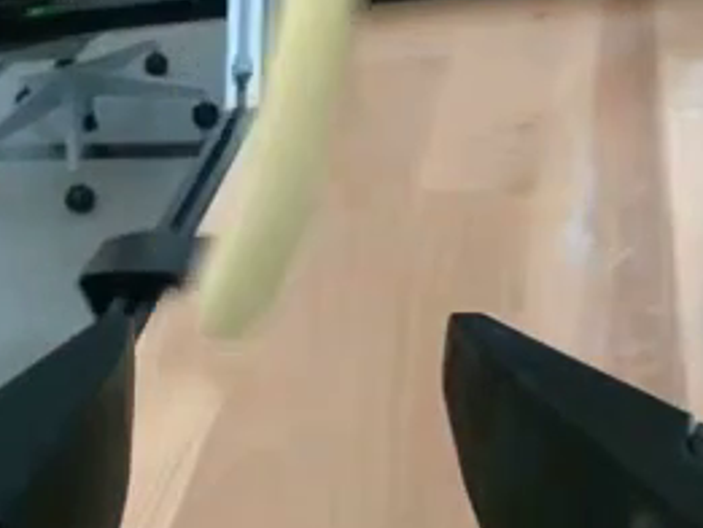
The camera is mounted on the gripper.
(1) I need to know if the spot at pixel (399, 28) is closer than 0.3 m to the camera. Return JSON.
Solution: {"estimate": false}
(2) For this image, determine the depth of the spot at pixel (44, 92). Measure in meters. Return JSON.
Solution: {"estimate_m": 2.09}
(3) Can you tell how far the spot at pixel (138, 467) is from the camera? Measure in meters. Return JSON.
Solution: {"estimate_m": 0.28}
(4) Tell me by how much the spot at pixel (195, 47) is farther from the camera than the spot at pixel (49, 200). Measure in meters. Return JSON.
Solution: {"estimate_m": 0.39}
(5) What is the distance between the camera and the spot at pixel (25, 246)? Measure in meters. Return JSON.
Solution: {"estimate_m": 1.81}
